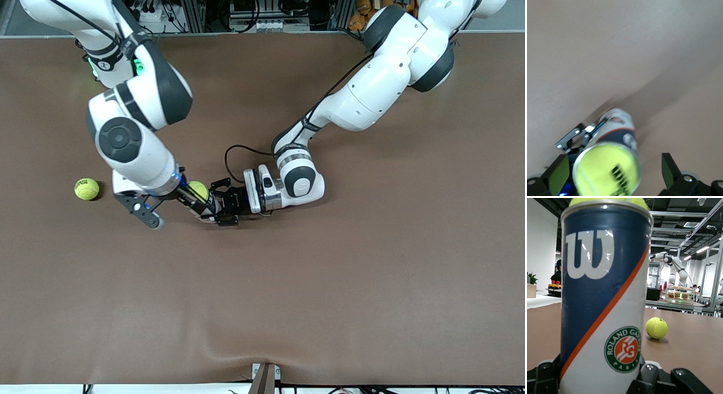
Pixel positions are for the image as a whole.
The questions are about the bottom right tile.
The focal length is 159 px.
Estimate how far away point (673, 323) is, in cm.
73.3
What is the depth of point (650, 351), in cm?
39.4
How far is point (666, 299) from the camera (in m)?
1.888
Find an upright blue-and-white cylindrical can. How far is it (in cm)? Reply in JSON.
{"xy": [604, 296], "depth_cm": 9.5}
